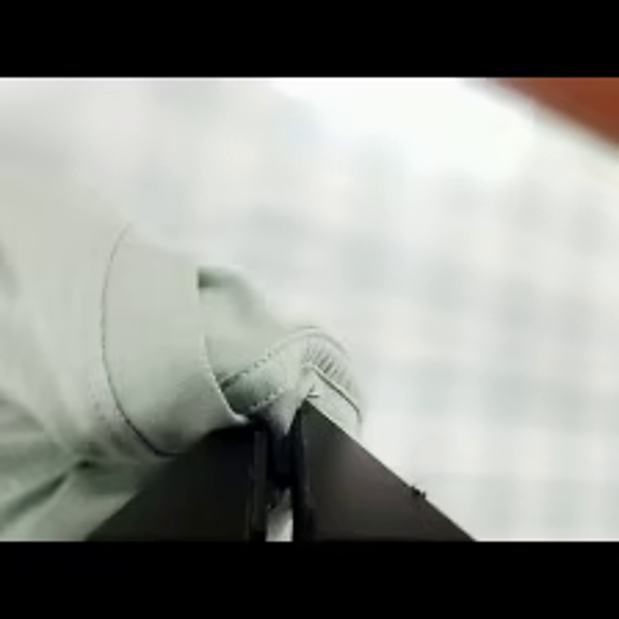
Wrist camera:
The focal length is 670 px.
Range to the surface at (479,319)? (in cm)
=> Around 51 centimetres.
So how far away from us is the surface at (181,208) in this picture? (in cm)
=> Around 40 centimetres.
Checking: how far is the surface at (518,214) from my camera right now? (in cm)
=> Around 54 centimetres.
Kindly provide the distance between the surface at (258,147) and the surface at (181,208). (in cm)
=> Around 7 centimetres.
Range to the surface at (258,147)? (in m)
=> Around 0.43 metres.
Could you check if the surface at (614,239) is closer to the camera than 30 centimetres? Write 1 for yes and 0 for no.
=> 0
